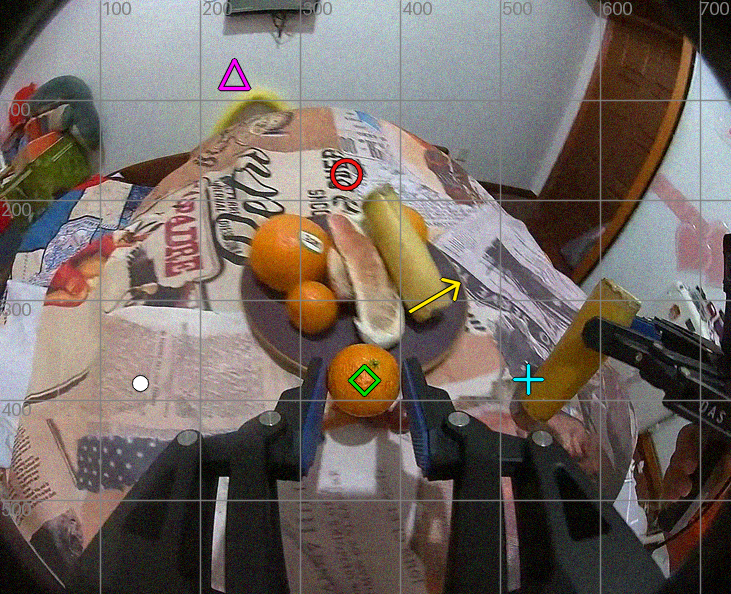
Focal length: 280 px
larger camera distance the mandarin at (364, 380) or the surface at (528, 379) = The surface at (528, 379)
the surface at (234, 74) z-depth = 35 inches
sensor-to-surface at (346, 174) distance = 16 inches
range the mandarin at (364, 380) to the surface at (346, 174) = 14 inches
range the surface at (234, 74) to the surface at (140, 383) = 54 inches
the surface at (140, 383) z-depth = 6 inches
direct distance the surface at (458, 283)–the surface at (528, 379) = 4 inches
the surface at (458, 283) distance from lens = 10 inches
